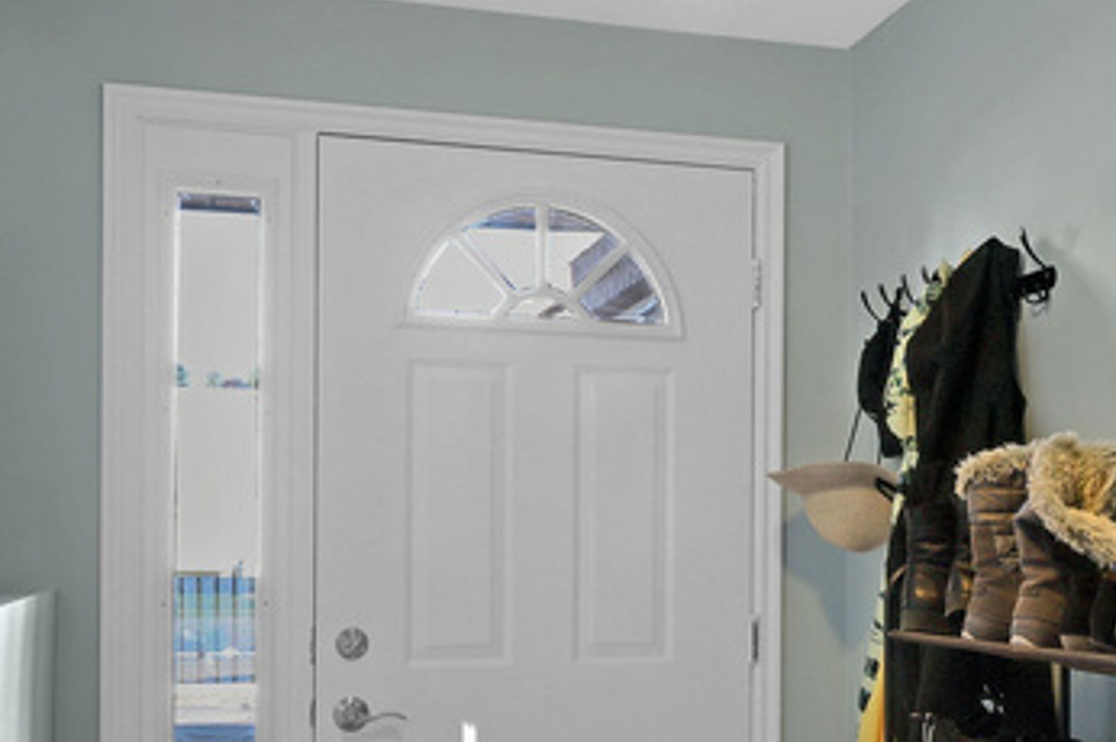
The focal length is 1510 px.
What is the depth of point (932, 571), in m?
2.369
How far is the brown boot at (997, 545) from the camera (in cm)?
212.3
